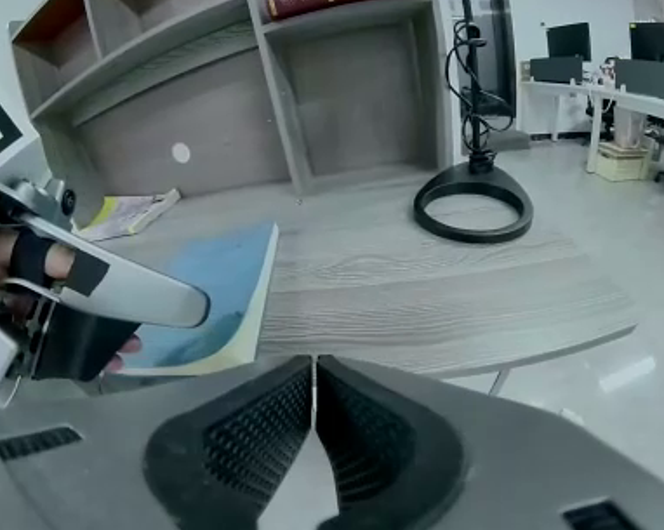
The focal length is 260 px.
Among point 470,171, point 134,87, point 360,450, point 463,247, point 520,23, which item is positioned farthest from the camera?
point 520,23

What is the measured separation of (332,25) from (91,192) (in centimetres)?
73.8

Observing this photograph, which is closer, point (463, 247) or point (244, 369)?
point (244, 369)

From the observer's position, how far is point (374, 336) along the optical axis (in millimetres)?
193

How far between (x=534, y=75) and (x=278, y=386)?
3534 mm

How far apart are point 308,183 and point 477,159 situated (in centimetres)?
29.8

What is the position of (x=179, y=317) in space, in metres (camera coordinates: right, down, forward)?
(-0.085, 0.031, 0.136)

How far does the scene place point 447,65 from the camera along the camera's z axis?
0.916ft

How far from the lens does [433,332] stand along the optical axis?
18.4cm

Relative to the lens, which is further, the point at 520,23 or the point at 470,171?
the point at 520,23

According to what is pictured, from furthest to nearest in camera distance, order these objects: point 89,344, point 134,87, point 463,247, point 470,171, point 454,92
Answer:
1. point 134,87
2. point 470,171
3. point 454,92
4. point 463,247
5. point 89,344

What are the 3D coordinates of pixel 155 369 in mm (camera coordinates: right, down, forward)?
(-145, 91, 190)

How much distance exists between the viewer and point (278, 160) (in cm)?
53.4

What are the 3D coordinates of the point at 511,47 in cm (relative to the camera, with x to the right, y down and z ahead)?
(212.9, -239.7, 206.2)

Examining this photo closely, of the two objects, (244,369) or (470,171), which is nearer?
(244,369)

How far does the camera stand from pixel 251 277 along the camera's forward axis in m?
0.277

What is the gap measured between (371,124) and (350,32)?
0.183 meters

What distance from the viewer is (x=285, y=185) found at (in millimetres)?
522

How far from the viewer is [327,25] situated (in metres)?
0.306

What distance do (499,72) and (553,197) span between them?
3.345 m

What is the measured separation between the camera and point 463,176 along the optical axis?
0.352 meters

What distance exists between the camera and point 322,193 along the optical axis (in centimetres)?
44.3

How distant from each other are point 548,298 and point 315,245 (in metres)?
0.237
